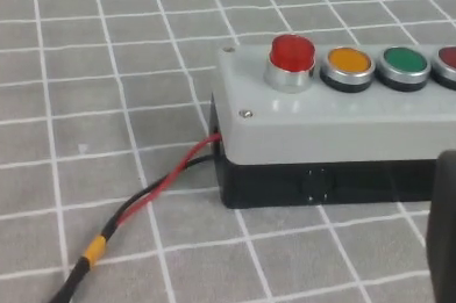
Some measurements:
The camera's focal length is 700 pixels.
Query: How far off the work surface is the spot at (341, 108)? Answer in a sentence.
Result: It's 2.6 in up.
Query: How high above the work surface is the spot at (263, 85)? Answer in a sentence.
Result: It's 2.6 in up.
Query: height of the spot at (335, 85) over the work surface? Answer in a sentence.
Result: Its height is 2.8 in.
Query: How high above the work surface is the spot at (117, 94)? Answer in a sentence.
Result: It's 0.0 in up.
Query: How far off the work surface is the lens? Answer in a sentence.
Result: It's 11.7 in up.
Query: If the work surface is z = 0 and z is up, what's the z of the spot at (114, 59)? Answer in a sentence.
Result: It's 0.0 in up.
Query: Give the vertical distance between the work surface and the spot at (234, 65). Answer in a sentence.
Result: It's 2.6 in up.
